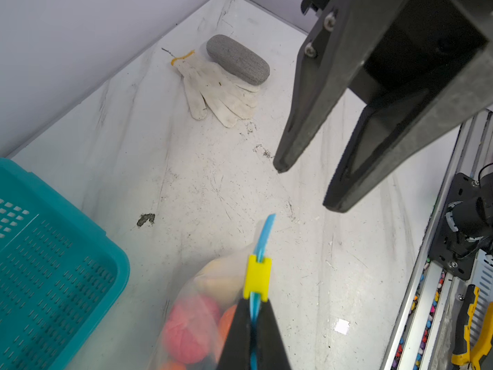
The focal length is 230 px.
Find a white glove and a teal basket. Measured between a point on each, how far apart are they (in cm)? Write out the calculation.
White glove: at (227, 94), depth ≈ 51.8 cm
Teal basket: at (29, 271), depth ≈ 36.1 cm
Difference across the image ≈ 42.4 cm
Depth difference = 51.8 − 36.1 = 15.7 cm
Total distance = √(difference across the image² + depth difference²) = √(42.4² + 15.7²) = 45.2 cm
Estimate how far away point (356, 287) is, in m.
0.39
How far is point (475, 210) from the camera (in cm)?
39.1
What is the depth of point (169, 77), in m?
0.53
